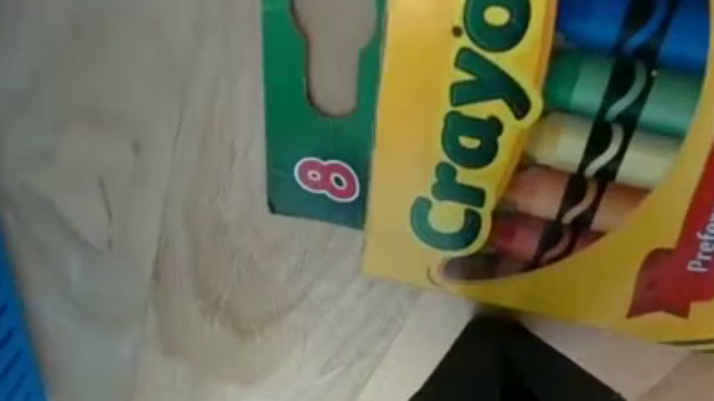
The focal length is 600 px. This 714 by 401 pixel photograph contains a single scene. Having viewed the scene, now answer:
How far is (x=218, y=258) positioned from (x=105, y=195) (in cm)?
2.1

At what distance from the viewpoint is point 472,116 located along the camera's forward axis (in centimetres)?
6.8

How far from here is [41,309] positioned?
0.135 meters

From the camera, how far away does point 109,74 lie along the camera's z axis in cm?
9.2

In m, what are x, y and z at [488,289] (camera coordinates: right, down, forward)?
(0.018, 0.012, 0.081)

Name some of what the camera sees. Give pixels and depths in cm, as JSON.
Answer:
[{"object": "loose crayon pack", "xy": [713, 120], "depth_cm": 5.9}]

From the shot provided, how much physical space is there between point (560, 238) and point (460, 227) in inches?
0.50

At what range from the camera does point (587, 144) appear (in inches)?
2.56

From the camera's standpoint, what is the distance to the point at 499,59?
6.3cm

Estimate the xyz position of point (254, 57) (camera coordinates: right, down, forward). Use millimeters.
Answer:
(-13, -19, 84)

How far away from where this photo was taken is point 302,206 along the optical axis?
0.315 ft

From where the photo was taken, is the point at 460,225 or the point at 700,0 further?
the point at 460,225

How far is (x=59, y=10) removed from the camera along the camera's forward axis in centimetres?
8.9

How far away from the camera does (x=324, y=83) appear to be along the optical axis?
0.083m

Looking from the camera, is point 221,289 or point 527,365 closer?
point 527,365

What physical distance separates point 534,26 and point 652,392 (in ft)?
0.235

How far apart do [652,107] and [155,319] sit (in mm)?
99

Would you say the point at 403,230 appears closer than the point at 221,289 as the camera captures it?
Yes
